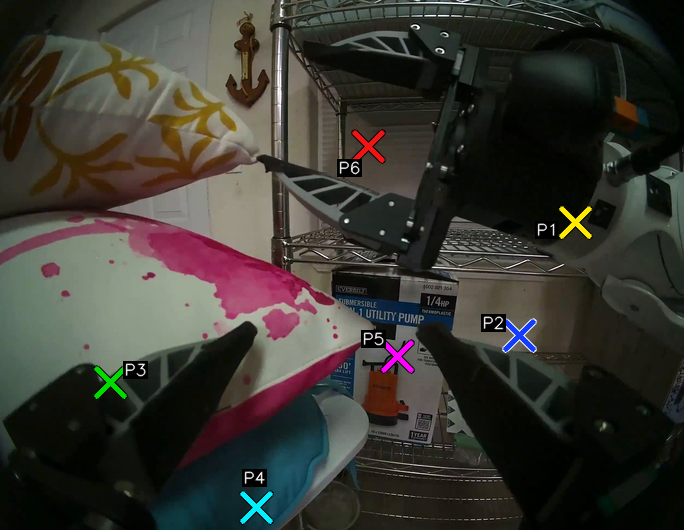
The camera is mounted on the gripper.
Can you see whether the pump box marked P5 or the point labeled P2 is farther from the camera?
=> point labeled P2
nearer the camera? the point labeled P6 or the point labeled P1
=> point labeled P1
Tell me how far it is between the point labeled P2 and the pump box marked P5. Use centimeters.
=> 65.7
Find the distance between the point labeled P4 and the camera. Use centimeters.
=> 15.0
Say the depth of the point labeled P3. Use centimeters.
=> 6.0
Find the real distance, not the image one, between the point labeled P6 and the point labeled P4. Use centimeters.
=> 97.4
